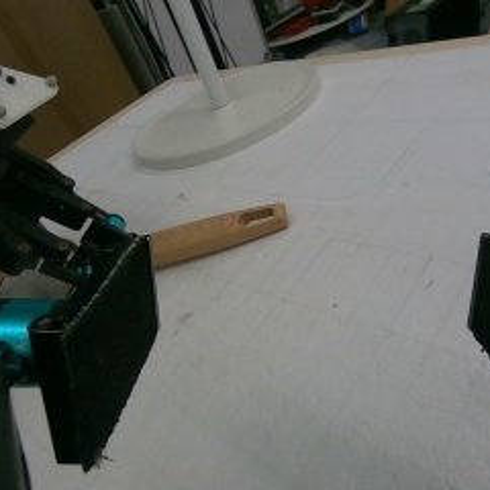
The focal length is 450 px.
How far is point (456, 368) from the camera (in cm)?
16.3
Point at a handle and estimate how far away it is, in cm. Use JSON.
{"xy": [217, 231], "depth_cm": 27.1}
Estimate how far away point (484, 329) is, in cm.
9.2
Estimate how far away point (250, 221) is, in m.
0.274
